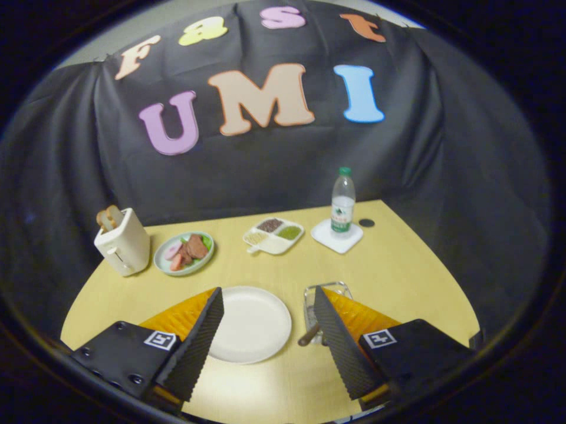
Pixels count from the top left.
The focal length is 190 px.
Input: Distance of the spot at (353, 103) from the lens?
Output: 59.9 centimetres.
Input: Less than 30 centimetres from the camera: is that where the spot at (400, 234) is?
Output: No.
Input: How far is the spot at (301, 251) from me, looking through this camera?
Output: 54.2 centimetres.
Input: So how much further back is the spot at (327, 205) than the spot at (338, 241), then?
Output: 29.0 centimetres.
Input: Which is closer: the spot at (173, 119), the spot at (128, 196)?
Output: The spot at (173, 119).
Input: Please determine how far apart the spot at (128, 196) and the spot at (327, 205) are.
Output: 102.7 centimetres.
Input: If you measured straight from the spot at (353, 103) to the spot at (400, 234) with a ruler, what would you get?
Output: 57.4 centimetres.
